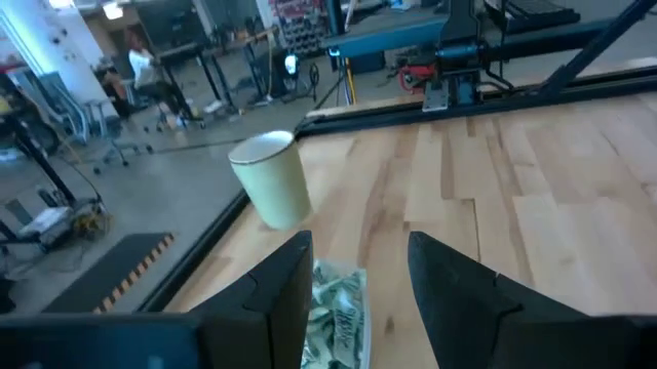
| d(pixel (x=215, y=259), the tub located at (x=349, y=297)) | 25.4 centimeters. |
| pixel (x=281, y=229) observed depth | 48.2 centimeters. |
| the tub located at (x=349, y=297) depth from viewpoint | 27.6 centimeters. |
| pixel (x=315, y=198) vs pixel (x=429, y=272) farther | Pixel (x=315, y=198). |
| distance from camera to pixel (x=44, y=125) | 299.4 centimeters. |
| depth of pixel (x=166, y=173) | 332.4 centimeters. |
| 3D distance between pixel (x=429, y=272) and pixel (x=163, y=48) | 482.1 centimeters. |
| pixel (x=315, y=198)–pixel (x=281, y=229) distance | 8.1 centimeters. |
